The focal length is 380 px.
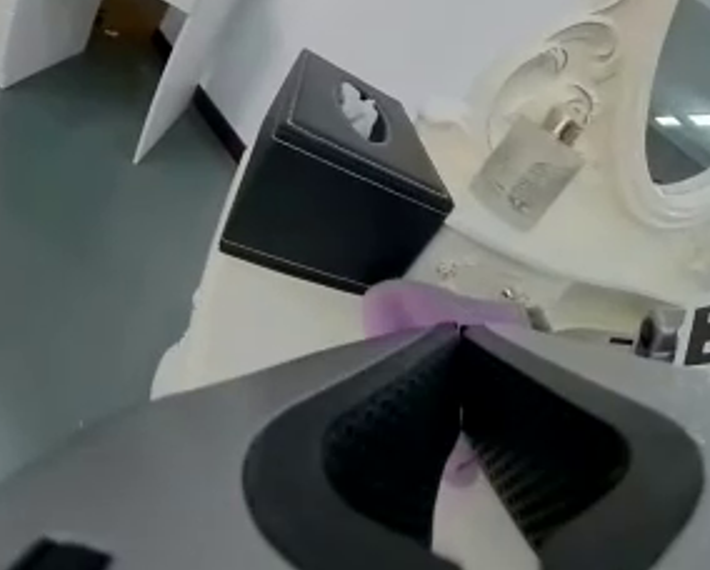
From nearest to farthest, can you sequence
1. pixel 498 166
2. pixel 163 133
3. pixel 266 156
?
pixel 266 156 → pixel 498 166 → pixel 163 133

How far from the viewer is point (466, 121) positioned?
0.31 m

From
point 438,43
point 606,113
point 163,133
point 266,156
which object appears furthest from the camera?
point 163,133

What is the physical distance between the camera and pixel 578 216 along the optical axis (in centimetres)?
42.5

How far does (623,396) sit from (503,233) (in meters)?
0.21

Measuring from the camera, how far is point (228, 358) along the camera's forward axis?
0.21 meters

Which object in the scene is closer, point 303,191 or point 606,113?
point 303,191

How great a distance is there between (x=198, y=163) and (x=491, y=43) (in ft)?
4.03

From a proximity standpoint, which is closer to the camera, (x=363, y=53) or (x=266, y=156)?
(x=266, y=156)

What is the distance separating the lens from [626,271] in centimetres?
38.6

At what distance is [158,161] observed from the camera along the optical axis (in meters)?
1.38

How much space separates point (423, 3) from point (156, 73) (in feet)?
4.68

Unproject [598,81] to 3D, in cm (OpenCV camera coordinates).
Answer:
(24.6, -19.5, 29.0)

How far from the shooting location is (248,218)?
0.23 m

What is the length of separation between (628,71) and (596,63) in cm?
4.3

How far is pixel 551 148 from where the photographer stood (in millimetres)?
238

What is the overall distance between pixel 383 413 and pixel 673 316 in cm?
18.0

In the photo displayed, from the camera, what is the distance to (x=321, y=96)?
24.9 cm

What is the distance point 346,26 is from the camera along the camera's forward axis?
1.19 m

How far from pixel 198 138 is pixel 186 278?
73.7 centimetres

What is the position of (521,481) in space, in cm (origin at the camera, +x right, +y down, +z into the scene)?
(3.9, 5.4, 9.5)

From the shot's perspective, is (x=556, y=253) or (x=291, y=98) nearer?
(x=291, y=98)

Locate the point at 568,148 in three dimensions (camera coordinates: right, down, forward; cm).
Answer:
(16.0, -9.5, 24.0)
